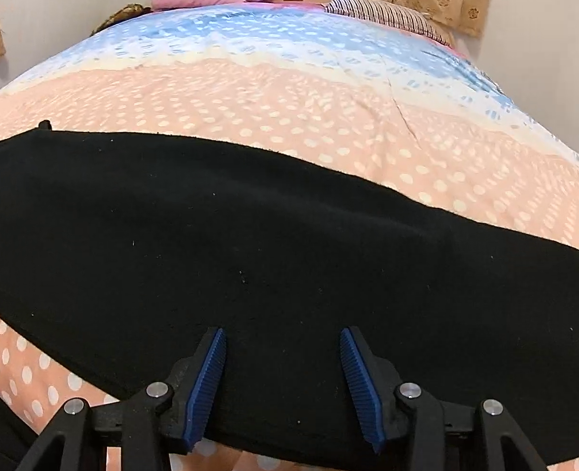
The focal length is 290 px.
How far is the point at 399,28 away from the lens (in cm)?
104.9

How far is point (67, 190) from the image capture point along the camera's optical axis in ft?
0.50

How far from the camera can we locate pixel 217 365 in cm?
9.4

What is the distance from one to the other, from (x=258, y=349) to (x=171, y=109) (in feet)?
0.75

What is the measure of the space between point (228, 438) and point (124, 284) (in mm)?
82

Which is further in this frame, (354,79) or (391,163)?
(354,79)

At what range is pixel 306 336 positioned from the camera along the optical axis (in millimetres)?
112

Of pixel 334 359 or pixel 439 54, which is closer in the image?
pixel 334 359

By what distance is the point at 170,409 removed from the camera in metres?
0.06

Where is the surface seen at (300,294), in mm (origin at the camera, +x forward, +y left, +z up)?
(121, -5, -25)

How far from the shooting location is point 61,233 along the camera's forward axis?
135mm

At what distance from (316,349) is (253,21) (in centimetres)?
91.0

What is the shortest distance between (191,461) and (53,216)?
162mm

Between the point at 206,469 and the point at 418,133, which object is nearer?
the point at 206,469

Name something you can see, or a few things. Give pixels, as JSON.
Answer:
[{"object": "long band", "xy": [278, 239]}]

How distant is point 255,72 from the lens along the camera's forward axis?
13.04 inches

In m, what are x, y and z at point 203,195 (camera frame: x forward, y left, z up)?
(0.148, 0.045, 0.021)

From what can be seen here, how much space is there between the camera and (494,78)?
133.7 cm
